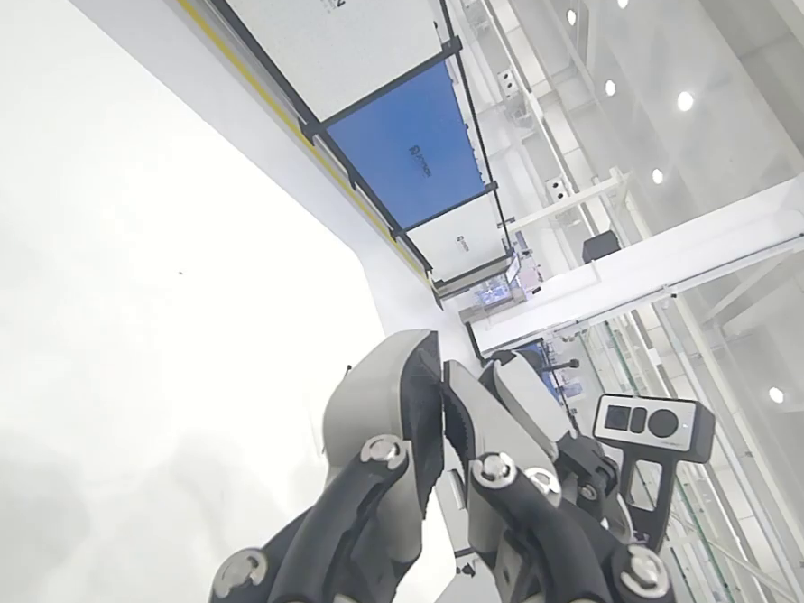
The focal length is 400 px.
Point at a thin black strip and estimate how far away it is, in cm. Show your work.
Location: (452, 45)
Endpoints: (307, 135), (460, 41)
Size in the image = sqrt((460 - 307)**2 + (135 - 41)**2) = 180 px
True size ~ 79.8 cm
Depth = focal length * true size / size in the image = 400 * 79.8 / 180 = 177.3 cm
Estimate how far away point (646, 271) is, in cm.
327.8
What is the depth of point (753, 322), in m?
3.870
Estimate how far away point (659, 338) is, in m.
4.481
